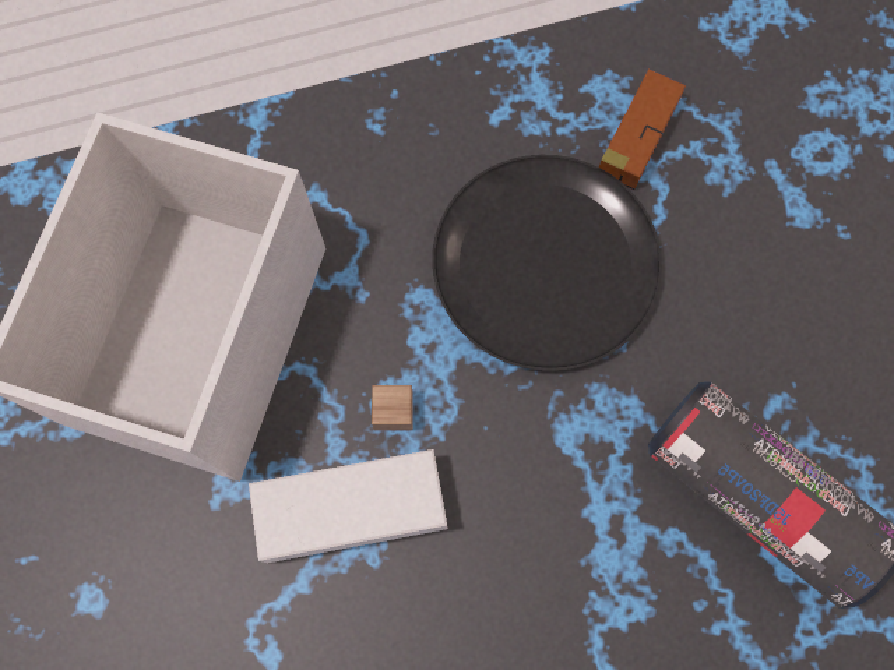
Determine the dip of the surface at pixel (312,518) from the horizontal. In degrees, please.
0 degrees
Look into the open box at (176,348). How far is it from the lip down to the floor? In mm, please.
106 millimetres
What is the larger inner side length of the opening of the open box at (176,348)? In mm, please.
140 millimetres
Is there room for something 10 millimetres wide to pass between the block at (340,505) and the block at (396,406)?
Yes
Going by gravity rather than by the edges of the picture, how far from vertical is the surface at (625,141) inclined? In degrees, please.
90 degrees
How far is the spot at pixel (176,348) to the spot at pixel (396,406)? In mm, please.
138 millimetres
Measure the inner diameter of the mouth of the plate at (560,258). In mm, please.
135 millimetres
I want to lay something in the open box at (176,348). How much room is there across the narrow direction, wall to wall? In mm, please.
100 millimetres
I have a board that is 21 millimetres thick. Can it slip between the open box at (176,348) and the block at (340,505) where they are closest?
No
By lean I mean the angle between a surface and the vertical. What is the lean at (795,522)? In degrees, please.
62 degrees
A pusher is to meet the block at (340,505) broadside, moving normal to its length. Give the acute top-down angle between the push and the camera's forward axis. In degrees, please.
10 degrees
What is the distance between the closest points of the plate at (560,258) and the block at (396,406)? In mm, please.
44 millimetres
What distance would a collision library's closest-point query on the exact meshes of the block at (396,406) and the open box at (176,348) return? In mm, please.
58 millimetres
